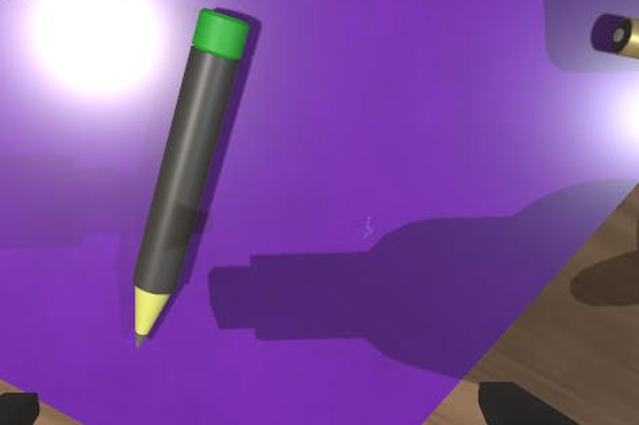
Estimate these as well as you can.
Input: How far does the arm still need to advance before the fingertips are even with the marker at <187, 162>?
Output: 0.070m
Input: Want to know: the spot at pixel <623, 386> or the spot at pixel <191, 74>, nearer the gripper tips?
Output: The spot at pixel <191, 74>
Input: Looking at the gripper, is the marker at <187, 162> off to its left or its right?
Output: Left
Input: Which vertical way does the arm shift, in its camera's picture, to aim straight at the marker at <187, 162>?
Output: Up
